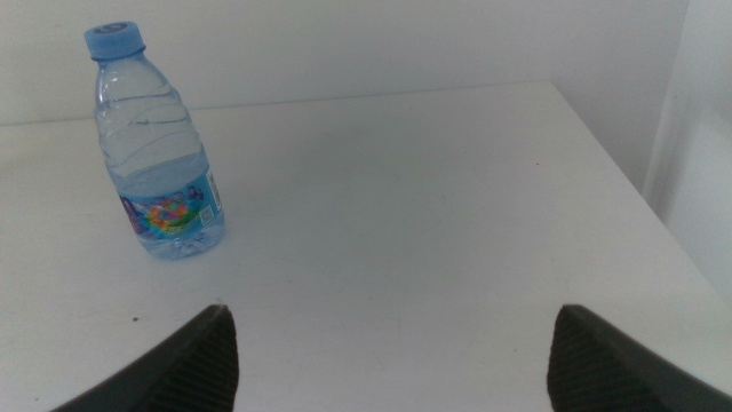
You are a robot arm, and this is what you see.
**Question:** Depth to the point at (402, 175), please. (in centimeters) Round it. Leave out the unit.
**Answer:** 46

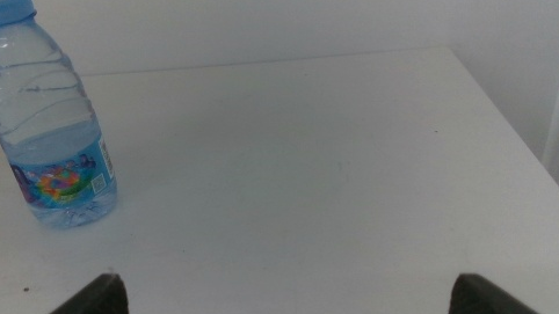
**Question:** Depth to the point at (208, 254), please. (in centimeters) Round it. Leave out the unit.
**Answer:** 35

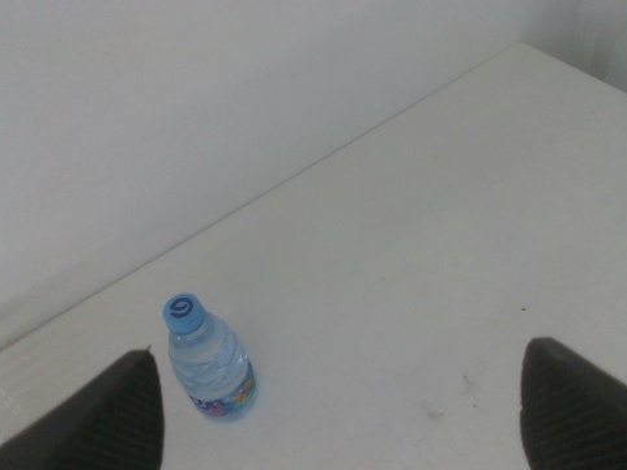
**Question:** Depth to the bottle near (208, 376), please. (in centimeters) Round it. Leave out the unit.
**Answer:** 52

